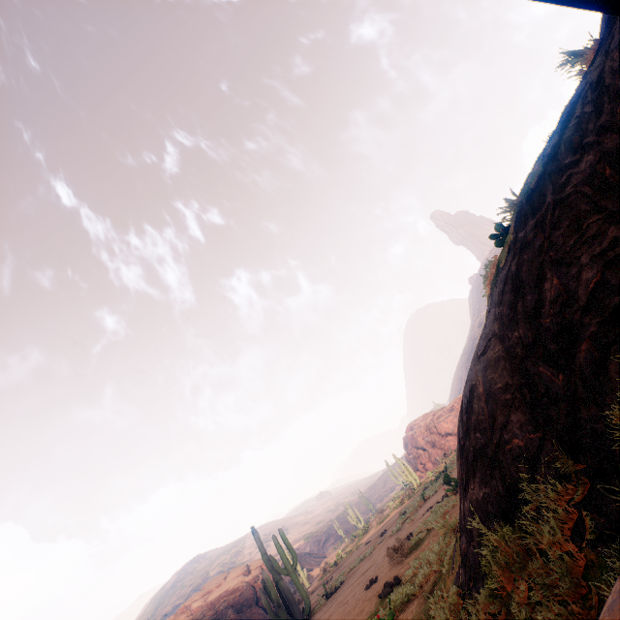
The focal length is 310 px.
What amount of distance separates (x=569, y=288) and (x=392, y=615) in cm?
512

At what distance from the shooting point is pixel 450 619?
325 centimetres

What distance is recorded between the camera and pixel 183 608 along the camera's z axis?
23.3 meters

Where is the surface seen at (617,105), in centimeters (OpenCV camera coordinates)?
(272, -181, 274)

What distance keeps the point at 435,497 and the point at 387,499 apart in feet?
205

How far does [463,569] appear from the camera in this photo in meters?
3.75

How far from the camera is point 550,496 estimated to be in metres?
2.47

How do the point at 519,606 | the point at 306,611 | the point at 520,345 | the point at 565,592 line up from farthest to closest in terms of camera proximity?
the point at 306,611
the point at 520,345
the point at 519,606
the point at 565,592

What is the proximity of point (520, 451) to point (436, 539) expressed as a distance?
5.78 m

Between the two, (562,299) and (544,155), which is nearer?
(562,299)

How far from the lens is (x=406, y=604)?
5.03 m

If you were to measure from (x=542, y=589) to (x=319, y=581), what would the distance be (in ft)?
83.3

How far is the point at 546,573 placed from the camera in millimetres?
2305

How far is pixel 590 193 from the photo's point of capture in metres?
2.83

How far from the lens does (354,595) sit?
358 inches

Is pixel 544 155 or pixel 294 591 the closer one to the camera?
pixel 544 155

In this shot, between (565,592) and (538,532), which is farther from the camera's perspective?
(538,532)

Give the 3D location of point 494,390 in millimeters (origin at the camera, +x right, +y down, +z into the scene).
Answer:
(2150, 942, 3611)

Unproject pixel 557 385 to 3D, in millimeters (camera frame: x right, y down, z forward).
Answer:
(2165, 657, 2711)

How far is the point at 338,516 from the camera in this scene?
6638 centimetres

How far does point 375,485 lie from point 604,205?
268ft

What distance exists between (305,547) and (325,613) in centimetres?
6175

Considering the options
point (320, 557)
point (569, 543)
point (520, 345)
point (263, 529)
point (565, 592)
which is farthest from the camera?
point (263, 529)
